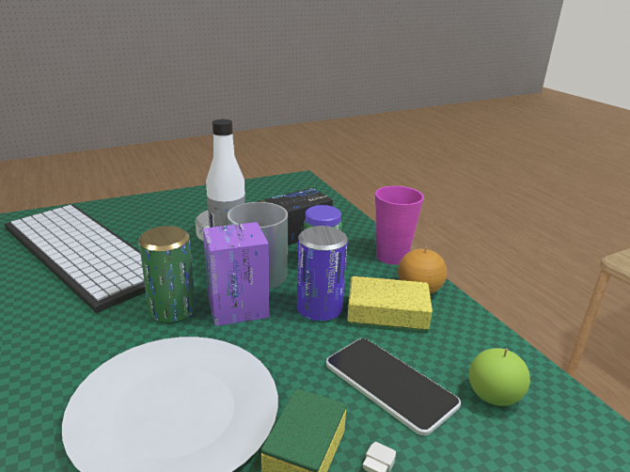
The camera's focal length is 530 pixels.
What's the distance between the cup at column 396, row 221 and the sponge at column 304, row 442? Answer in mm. The direct distance between the cup at column 396, row 221 and the sponge at column 304, row 442 works out to 430 mm.
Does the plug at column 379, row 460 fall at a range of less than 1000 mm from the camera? Yes.
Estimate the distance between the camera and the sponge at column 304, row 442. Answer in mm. Seen from the camera, the sponge at column 304, row 442 lies at a depth of 503 mm.
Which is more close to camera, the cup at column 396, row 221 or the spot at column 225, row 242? The cup at column 396, row 221 and the spot at column 225, row 242 differ in depth, and the closer of them is the spot at column 225, row 242.
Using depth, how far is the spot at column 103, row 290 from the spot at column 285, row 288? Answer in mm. The direct distance between the spot at column 103, row 290 and the spot at column 285, row 288 works out to 269 mm.
